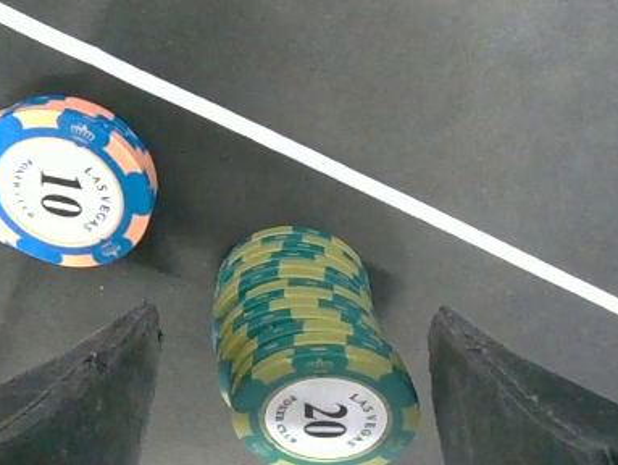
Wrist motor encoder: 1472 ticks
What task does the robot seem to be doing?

Picking up or stacking poker chips

What's the z-distance of the spot at pixel (x=0, y=328) from the camera in cm? Round it. Write numbers in words.

eighteen centimetres

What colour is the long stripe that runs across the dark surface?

The stripe is white.

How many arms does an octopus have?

An octopus has eight arms.

Do you think the spot @ (x=507, y=39) or the spot at pixel (x=300, y=223) is closer to the camera?

the spot @ (x=507, y=39)

i need the depth for the spot at pixel (x=110, y=4)
[cm] Round it. Write numbers in words.

thirteen centimetres

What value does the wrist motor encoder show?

The wrist motor encoder shows 1472 ticks.

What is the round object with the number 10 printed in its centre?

It is a poker chip with a blue and orange edge.

Camera-to-spot at pixel (x=147, y=86) range in cm? Round it. Write numbers in words.

fourteen centimetres

